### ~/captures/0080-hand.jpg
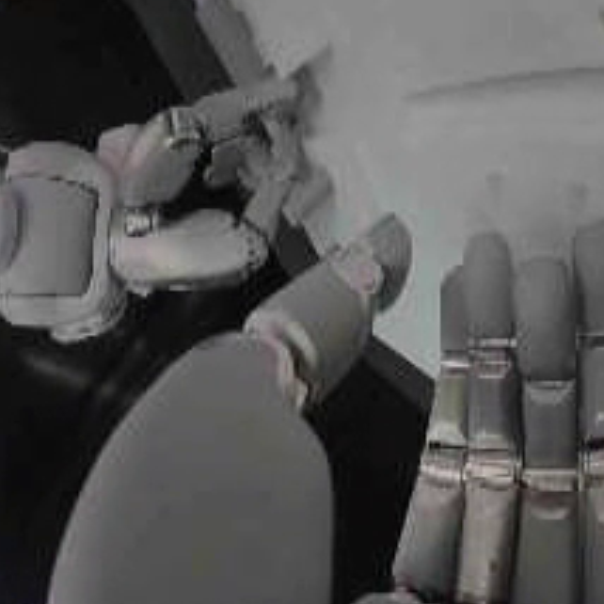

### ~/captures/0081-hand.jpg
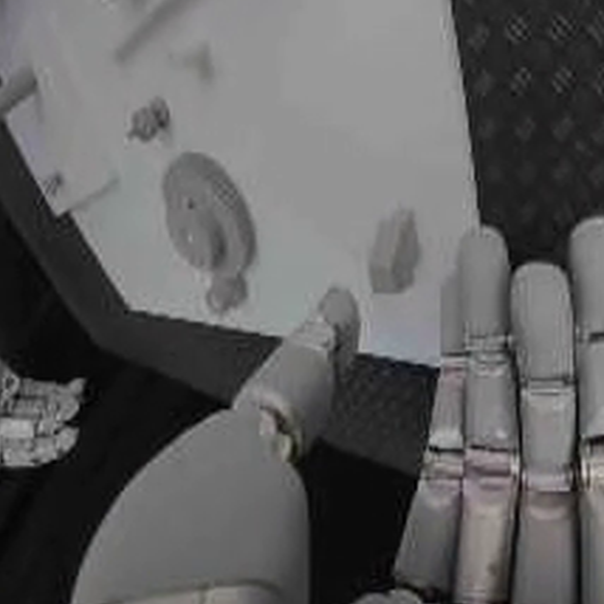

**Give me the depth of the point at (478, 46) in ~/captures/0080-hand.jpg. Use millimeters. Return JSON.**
{"estimate_mm": 107}

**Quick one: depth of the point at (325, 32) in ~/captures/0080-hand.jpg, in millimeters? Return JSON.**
{"estimate_mm": 179}

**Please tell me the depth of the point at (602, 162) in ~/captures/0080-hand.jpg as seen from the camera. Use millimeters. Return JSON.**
{"estimate_mm": 90}

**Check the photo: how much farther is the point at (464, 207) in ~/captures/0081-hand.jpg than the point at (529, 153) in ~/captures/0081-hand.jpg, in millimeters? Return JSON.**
{"estimate_mm": 23}

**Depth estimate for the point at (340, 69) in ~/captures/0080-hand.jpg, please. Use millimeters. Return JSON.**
{"estimate_mm": 192}

